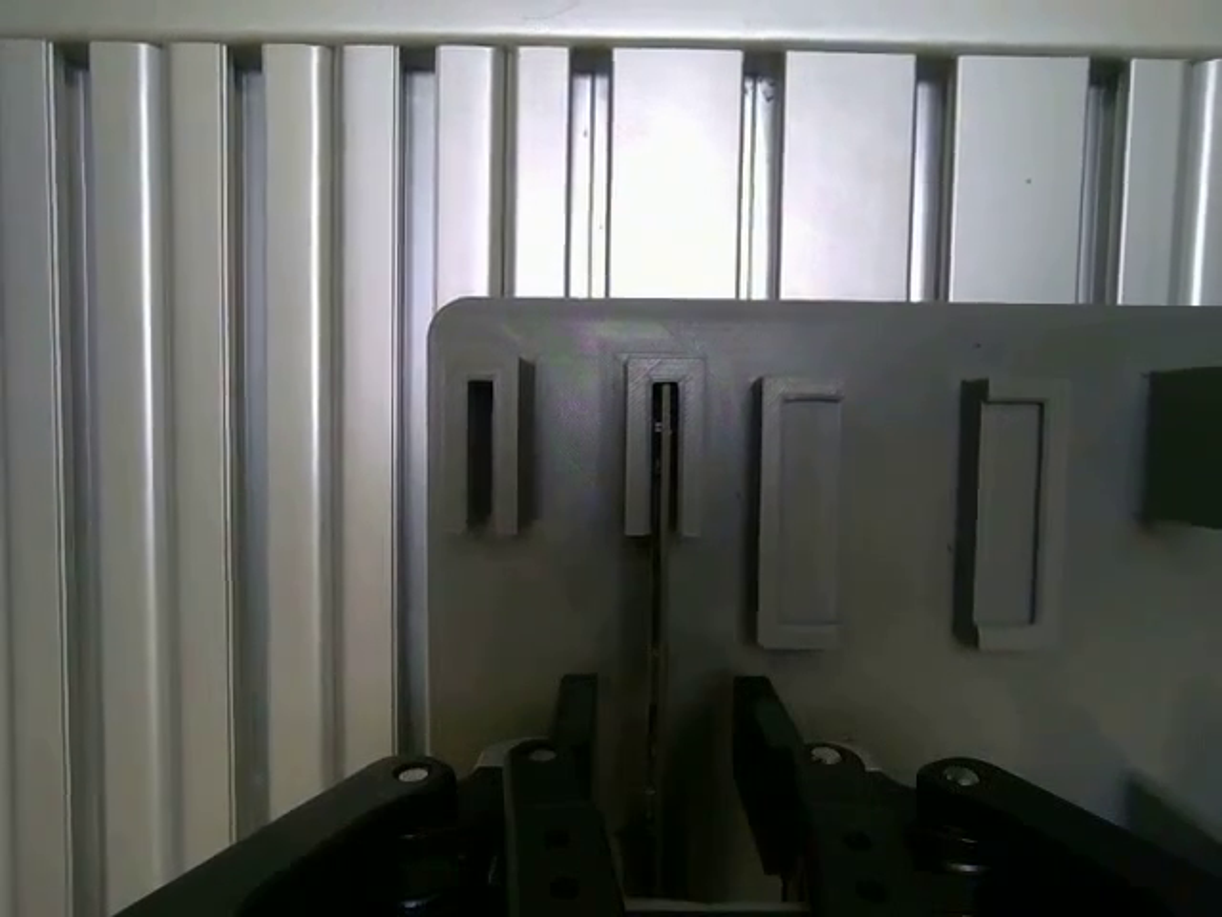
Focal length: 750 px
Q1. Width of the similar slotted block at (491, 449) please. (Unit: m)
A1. 0.017

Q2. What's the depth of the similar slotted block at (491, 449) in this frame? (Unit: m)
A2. 0.149

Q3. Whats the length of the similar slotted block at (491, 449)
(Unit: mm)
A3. 33

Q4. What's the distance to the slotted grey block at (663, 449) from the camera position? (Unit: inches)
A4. 5.8

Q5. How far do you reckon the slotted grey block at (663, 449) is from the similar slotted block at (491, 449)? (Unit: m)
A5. 0.034

